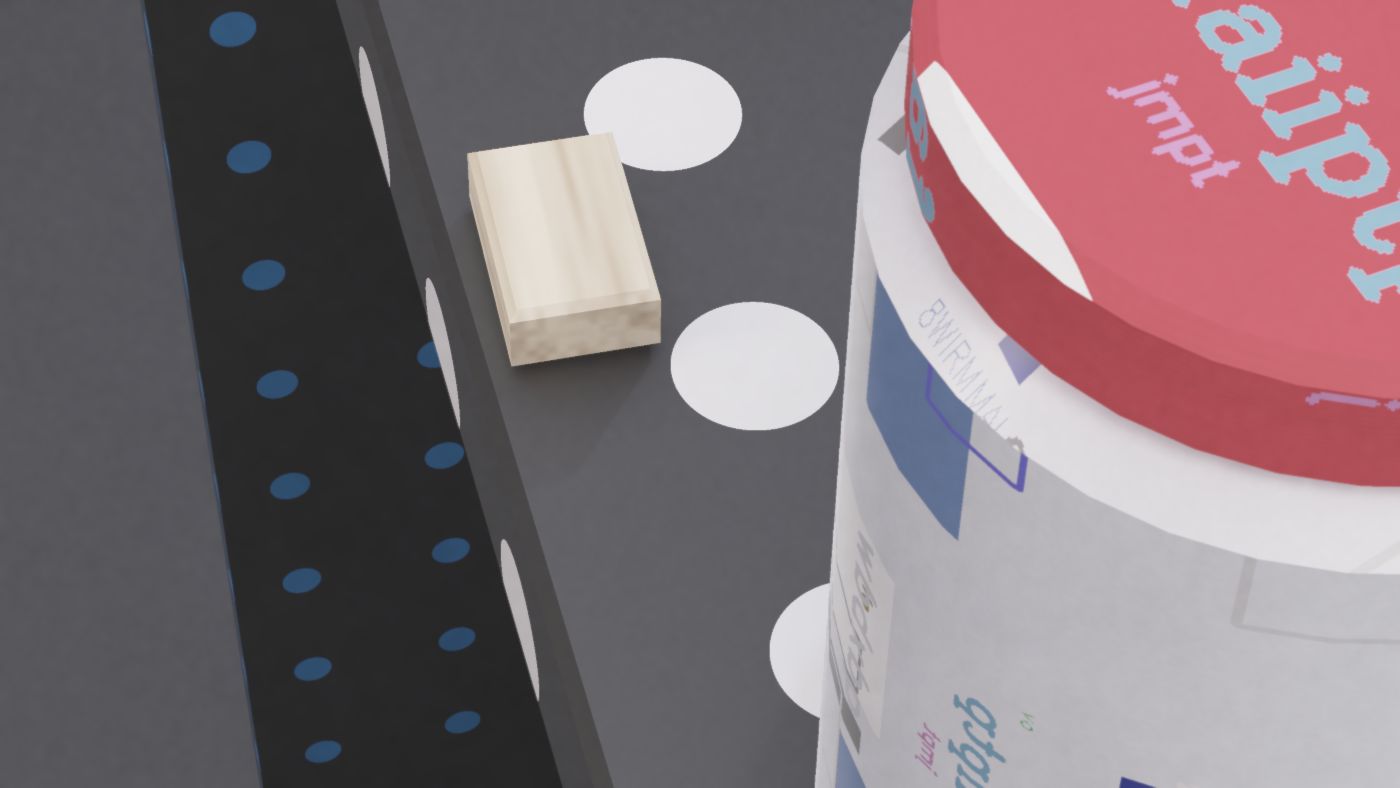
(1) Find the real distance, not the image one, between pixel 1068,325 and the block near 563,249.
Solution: Approximately 0.178 m
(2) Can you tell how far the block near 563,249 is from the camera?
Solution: Approximately 0.444 m
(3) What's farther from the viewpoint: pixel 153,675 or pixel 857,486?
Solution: Pixel 153,675
